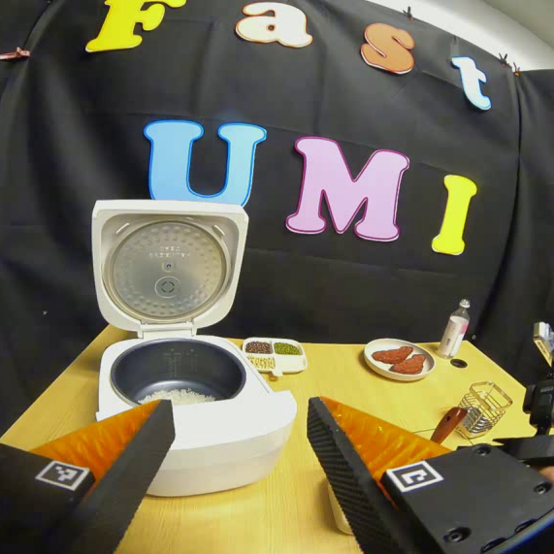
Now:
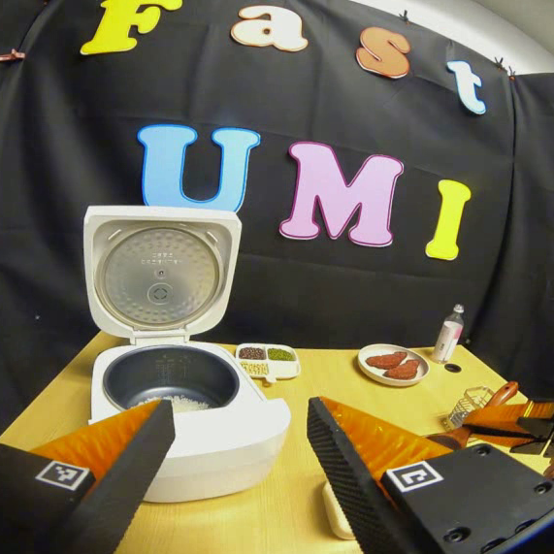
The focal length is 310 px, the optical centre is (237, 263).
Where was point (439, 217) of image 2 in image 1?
[446, 212]
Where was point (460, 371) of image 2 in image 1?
[466, 366]
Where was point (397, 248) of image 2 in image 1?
[403, 243]
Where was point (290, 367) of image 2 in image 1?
[297, 361]
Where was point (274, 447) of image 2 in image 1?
[280, 439]
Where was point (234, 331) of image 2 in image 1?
[241, 324]
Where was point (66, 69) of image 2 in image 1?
[71, 66]
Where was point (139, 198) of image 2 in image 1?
[146, 193]
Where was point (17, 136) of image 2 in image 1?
[24, 133]
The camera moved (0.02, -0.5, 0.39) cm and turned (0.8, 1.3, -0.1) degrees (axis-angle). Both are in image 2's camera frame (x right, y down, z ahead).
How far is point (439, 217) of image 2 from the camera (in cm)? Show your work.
Match in image 1: (446, 212)
Lens distortion: too large to triangulate
Depth ~ 85.0 cm
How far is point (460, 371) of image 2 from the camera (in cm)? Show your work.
Match in image 1: (466, 366)
Lens distortion: too large to triangulate
Depth ~ 69.2 cm
